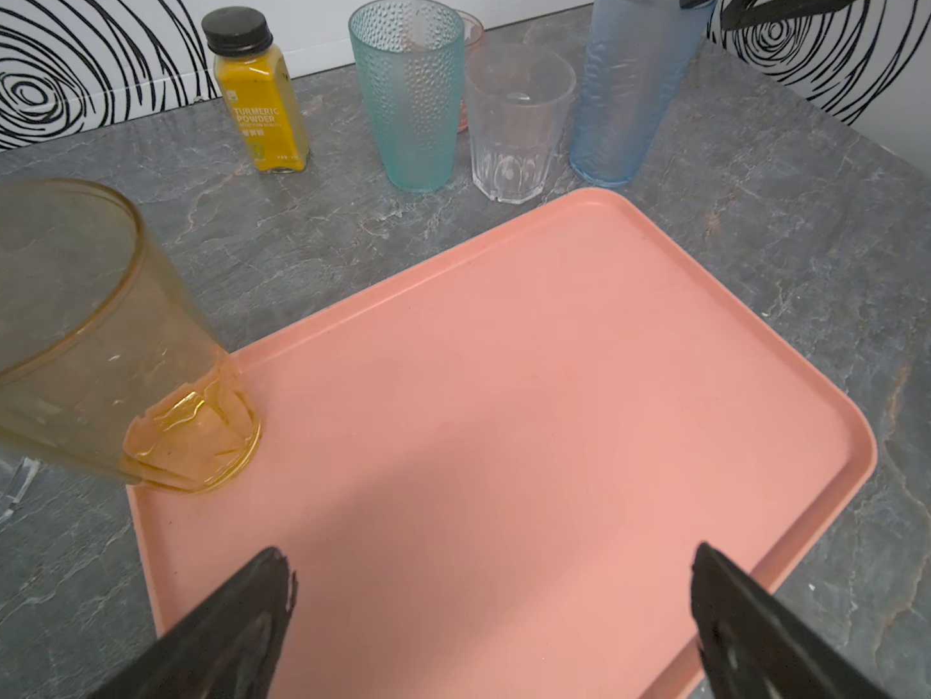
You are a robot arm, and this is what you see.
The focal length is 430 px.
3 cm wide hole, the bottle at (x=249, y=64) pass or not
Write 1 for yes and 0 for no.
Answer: 0
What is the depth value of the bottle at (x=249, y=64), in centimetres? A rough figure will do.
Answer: 31
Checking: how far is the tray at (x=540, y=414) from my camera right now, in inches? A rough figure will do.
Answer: 11
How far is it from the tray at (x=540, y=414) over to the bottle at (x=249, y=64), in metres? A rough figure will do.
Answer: 0.31
